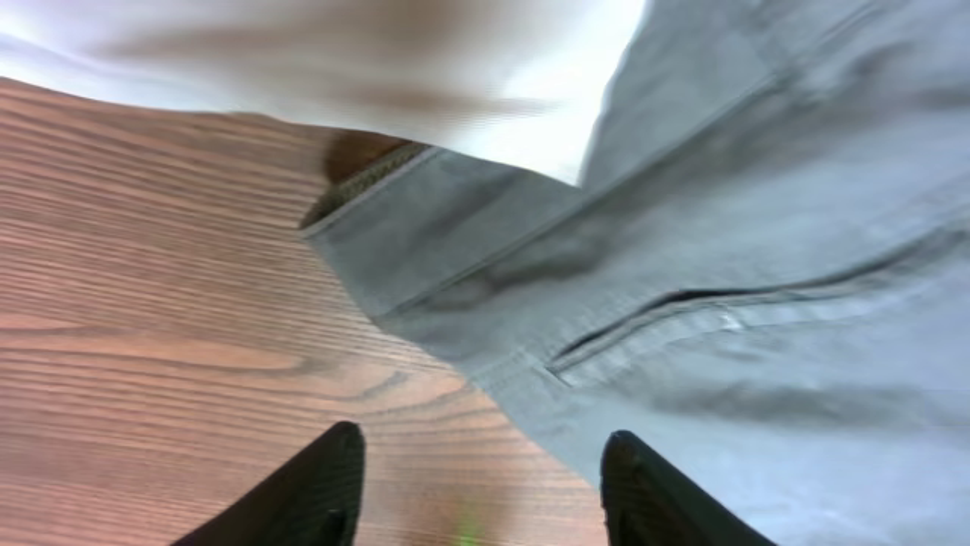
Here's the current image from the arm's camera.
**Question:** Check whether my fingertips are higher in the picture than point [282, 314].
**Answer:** No.

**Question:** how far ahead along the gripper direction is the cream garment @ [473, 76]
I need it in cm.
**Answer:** Something like 3.6 cm.

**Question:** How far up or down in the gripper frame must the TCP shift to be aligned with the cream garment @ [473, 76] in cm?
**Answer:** Target offset 6.4 cm up.

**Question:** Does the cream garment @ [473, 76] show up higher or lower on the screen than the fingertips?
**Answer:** The cream garment @ [473, 76] is higher in the picture.

